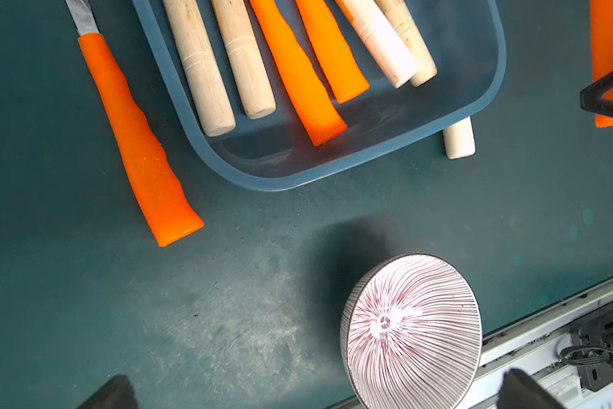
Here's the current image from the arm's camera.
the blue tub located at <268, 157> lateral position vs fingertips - 2.8 cm to the left.
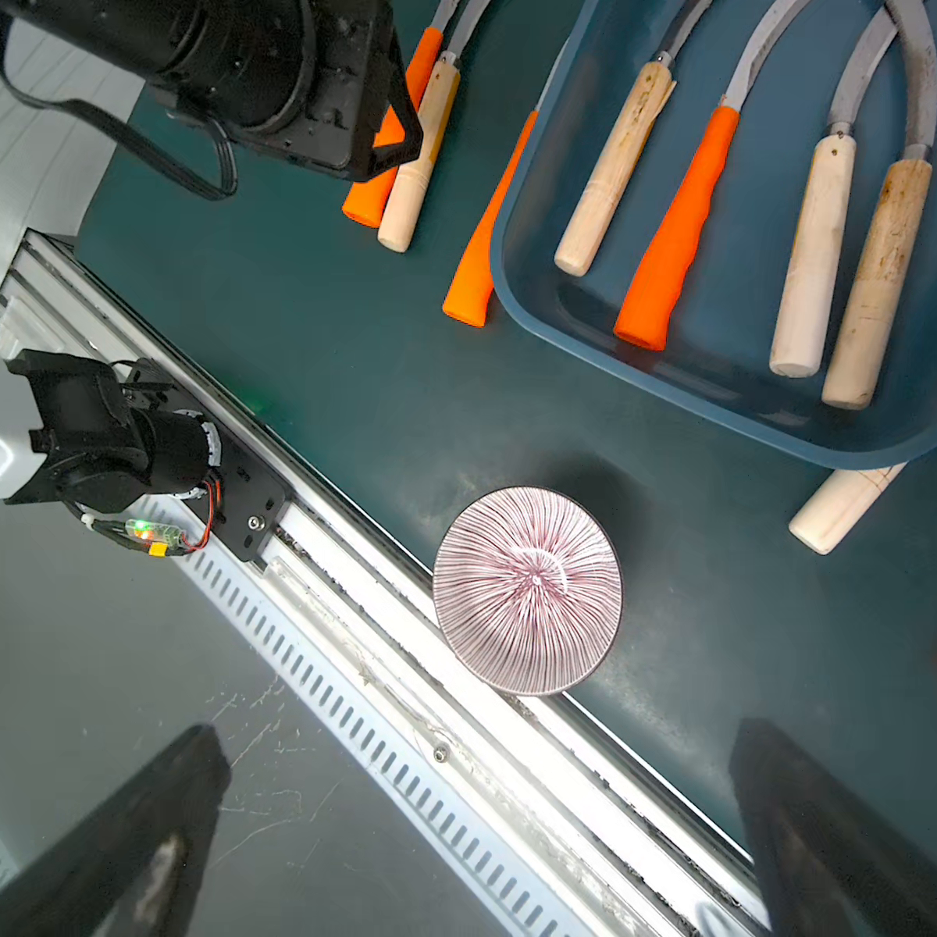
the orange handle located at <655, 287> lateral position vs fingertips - 11.4 cm to the right.
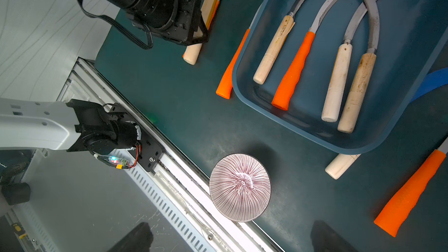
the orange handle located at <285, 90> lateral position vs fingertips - 10.7 cm to the right.
